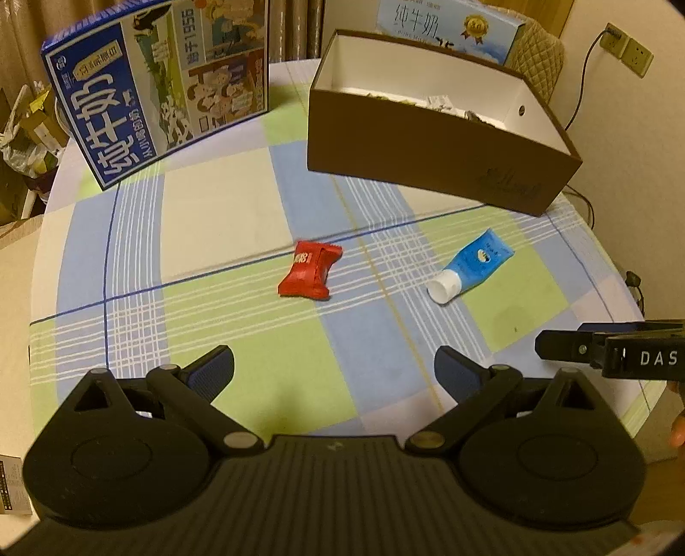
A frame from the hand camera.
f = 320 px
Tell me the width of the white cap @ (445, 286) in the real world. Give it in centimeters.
about 3.6 cm
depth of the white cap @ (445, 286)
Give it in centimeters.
about 29.3 cm
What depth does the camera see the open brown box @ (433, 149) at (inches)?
about 13.1 in
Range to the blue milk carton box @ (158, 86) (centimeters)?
about 29.4 cm
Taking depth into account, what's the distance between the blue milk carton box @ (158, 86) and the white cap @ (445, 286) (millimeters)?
about 399 mm
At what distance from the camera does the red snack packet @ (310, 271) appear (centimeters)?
about 29.5 cm
